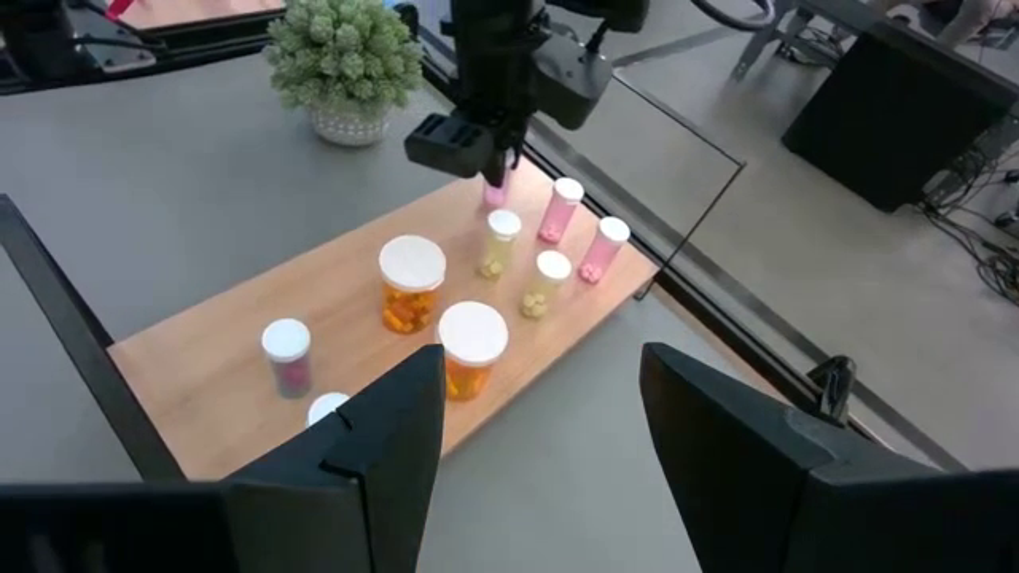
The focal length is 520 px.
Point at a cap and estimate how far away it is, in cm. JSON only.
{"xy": [472, 328], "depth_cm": 33.3}
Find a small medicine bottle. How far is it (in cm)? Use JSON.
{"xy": [411, 260], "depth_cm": 35.3}
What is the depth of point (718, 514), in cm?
7.7
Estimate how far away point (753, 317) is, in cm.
173.7
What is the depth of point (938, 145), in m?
1.94
